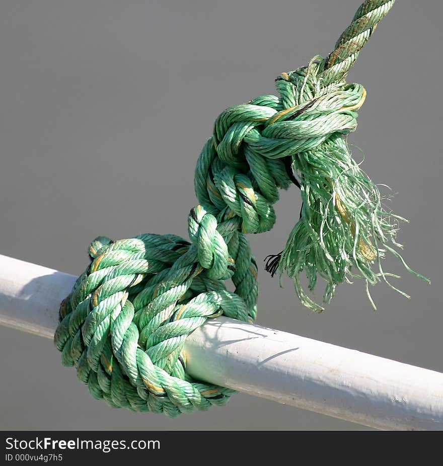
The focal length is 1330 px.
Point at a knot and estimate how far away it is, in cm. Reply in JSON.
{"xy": [143, 323], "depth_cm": 98.7}
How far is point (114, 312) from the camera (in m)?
0.977
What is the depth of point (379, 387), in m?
0.894
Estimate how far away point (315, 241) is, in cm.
101.4
